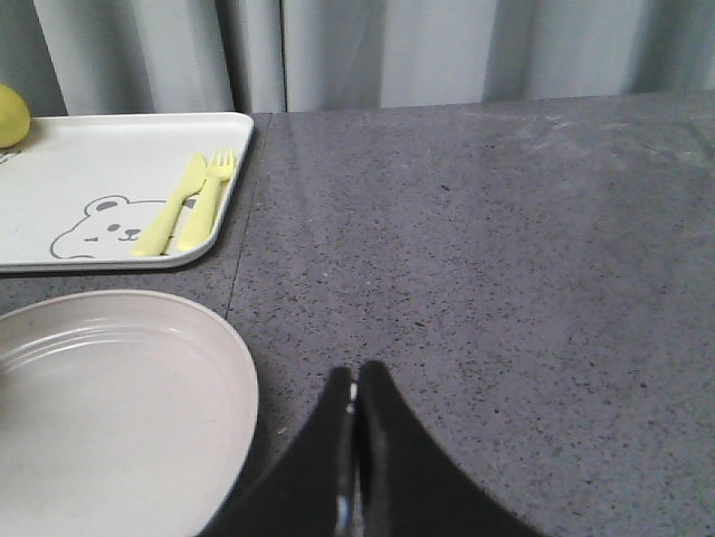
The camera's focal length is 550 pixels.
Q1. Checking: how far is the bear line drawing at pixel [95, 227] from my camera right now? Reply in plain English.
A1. The bear line drawing at pixel [95, 227] appears at a camera distance of 17 inches.

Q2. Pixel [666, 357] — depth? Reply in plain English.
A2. From where the picture was taken, pixel [666, 357] is about 13 inches away.

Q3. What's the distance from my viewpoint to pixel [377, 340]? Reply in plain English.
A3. The distance from the camera to pixel [377, 340] is 13 inches.

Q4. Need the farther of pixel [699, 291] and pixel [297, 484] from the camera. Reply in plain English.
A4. Between pixel [699, 291] and pixel [297, 484], the greater distance from the camera belongs to pixel [699, 291].

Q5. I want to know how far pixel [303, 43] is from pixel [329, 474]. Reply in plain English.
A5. The distance of pixel [303, 43] from pixel [329, 474] is about 23 inches.

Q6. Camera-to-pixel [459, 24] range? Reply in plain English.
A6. From the lens, pixel [459, 24] is about 24 inches away.

